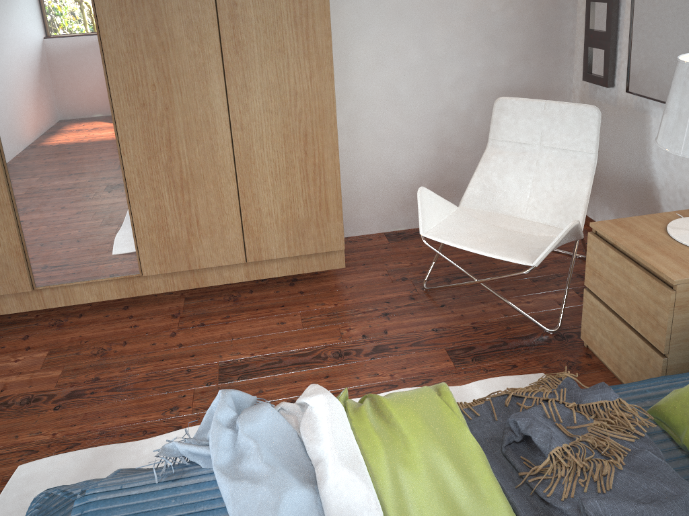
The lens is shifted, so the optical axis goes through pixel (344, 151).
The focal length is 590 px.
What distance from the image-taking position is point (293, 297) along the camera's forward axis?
270 cm

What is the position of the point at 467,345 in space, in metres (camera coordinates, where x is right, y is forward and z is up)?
(0.48, 2.29, -0.76)

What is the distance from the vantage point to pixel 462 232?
2552mm

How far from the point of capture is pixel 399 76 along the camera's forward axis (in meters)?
3.07

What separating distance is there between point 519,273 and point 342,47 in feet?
4.65

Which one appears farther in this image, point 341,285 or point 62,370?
point 341,285

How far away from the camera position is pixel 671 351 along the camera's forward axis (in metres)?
1.77

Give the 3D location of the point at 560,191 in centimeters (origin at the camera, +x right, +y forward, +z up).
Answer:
(96, 262, -18)

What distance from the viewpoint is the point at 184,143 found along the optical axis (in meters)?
2.37

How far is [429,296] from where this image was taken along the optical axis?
2.64m

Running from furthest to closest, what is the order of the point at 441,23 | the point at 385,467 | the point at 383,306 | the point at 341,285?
the point at 441,23
the point at 341,285
the point at 383,306
the point at 385,467

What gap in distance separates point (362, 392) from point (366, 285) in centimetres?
73

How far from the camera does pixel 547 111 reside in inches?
106

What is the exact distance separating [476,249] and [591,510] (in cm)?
130

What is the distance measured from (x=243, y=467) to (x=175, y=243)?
131 centimetres

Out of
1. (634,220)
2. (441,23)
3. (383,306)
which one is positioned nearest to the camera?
(634,220)

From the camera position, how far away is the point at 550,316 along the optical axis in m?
2.44

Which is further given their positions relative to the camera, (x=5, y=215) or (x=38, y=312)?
(x=38, y=312)

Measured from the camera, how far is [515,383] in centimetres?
203

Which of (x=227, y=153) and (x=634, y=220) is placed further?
(x=227, y=153)

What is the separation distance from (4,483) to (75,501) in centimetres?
62

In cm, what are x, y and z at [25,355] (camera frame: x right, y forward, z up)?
(-130, 239, -83)

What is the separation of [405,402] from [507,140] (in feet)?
5.41
